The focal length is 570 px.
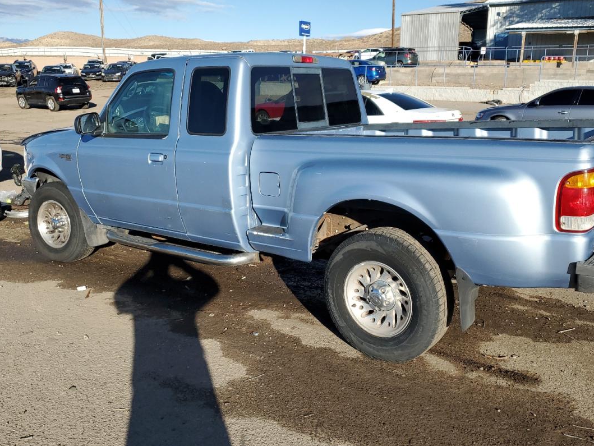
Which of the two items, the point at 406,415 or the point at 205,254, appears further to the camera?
the point at 205,254

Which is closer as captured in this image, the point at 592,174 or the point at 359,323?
the point at 592,174

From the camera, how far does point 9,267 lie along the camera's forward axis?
6.41m

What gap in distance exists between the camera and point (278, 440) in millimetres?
3255

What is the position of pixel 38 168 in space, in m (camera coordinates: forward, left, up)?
(6.32, 2.81, 0.60)

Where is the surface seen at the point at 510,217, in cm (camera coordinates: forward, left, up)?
(328, -125, 3)

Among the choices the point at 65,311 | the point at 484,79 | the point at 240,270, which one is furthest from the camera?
the point at 484,79

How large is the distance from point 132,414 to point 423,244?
222cm

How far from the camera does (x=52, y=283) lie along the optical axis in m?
5.88

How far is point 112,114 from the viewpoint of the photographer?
216 inches

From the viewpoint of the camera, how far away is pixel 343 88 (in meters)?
5.58

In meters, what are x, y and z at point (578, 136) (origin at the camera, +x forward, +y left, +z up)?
(4.49, -2.26, 0.70)

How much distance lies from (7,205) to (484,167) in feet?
26.0

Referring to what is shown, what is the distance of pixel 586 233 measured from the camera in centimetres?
325

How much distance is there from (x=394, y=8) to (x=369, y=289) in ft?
180

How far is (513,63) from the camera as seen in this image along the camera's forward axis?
36422 millimetres

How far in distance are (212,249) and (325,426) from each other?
9.33 ft

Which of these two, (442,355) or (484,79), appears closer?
(442,355)

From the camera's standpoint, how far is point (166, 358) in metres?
4.26

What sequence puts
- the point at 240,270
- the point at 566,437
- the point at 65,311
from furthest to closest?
1. the point at 240,270
2. the point at 65,311
3. the point at 566,437

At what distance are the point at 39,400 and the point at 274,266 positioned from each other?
2.96m

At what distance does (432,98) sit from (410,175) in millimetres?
28267

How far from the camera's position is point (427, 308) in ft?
12.2
